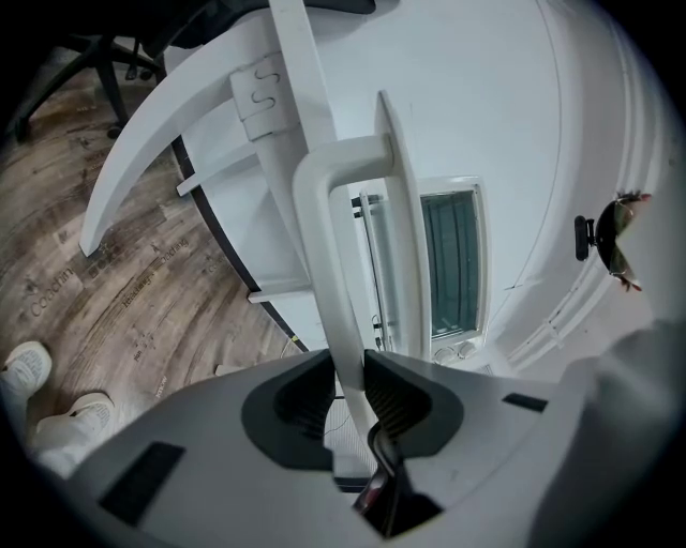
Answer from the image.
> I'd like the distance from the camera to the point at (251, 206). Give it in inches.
I'd estimate 26.1 inches.
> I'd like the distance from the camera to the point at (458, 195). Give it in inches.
I'd estimate 10.7 inches.
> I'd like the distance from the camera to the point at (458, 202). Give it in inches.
I'd estimate 11.4 inches.
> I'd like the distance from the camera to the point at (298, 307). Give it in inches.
I'd estimate 43.4 inches.
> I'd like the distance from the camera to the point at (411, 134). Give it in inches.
I'd estimate 19.8 inches.
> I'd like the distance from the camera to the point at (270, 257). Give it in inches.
I'd estimate 32.9 inches.
